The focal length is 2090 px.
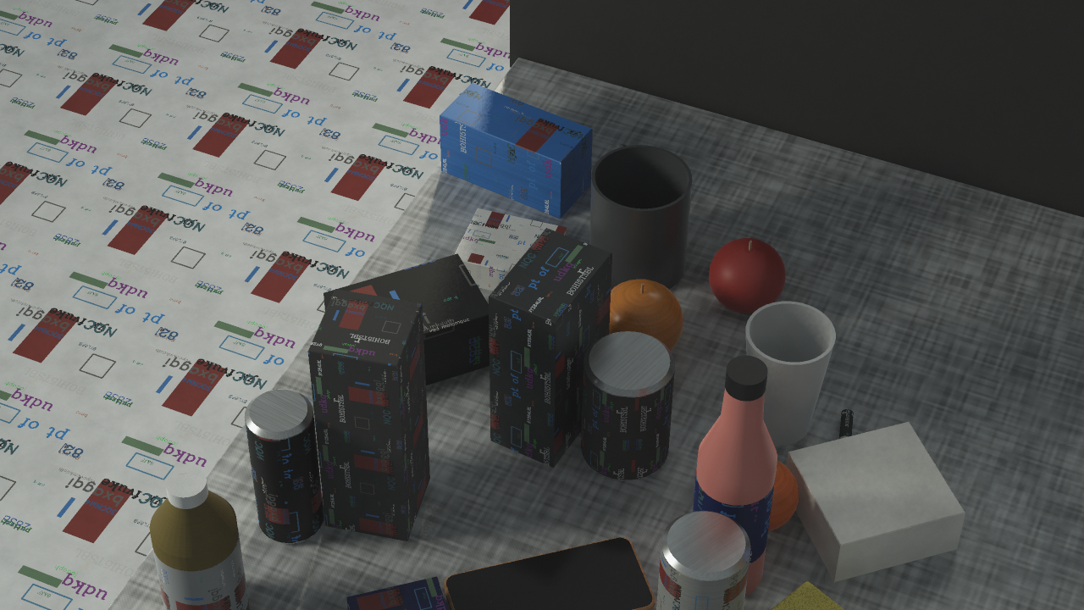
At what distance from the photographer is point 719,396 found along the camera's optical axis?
5.954 ft

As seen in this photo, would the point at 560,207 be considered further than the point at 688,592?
Yes

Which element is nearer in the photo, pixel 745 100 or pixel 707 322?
pixel 707 322

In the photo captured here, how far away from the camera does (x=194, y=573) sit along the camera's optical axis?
1.557m

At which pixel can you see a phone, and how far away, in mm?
(557,581), 1659 mm

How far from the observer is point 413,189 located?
334.8 cm

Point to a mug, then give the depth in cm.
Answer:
[642,230], 184.7 cm

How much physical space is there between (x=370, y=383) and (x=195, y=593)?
0.206 m

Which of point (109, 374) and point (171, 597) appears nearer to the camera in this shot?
point (171, 597)

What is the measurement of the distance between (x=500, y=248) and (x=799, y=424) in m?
0.330

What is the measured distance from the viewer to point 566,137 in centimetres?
195.4

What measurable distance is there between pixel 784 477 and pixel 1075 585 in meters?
0.247

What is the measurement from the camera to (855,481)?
1.685m

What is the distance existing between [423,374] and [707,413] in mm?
282

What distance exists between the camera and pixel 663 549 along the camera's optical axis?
1542mm

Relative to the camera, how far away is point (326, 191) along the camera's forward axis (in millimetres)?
3342

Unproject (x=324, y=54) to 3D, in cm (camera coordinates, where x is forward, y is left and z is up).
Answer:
(359.7, 37.4, 43.0)

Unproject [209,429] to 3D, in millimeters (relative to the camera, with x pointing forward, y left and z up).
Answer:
(2975, 473, -177)

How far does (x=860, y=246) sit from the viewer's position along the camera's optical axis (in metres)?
1.953
